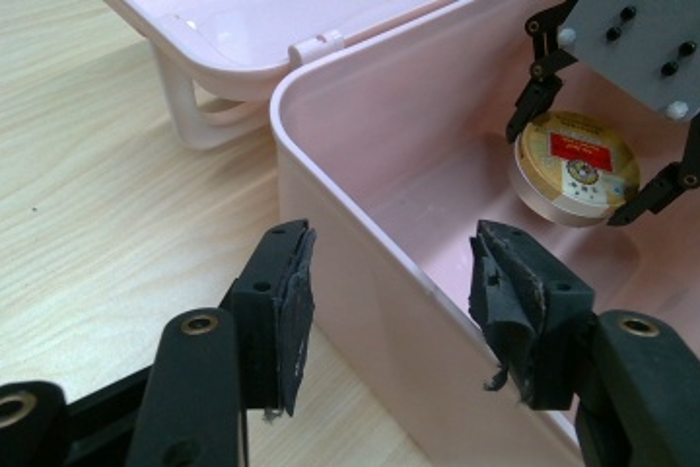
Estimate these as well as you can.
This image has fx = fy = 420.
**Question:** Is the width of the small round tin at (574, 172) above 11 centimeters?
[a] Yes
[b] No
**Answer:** b

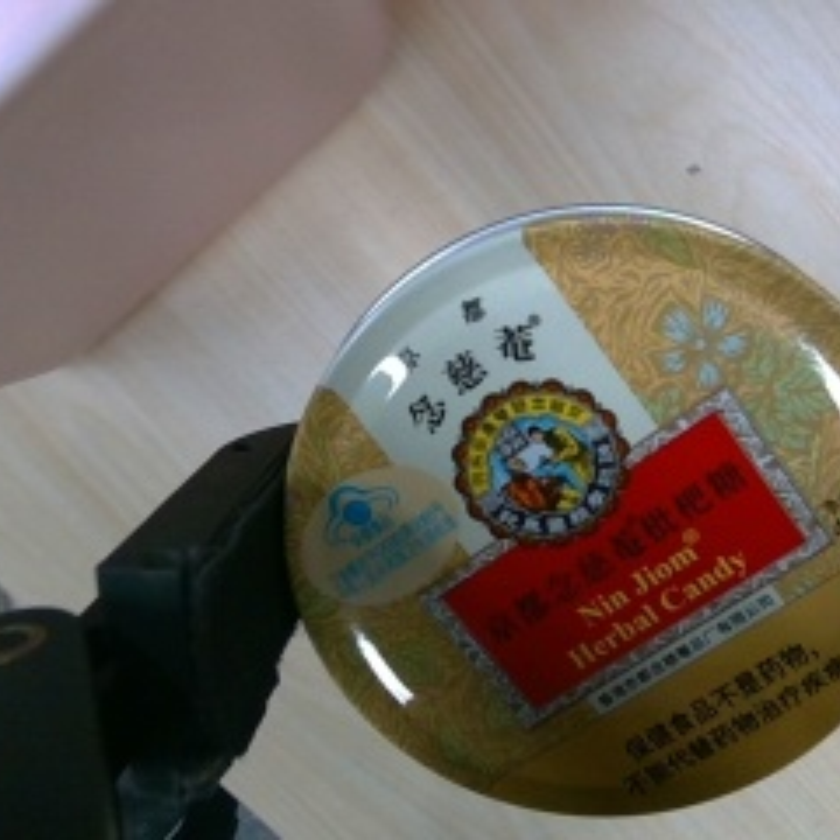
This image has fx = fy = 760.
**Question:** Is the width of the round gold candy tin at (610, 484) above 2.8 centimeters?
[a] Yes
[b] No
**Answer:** a

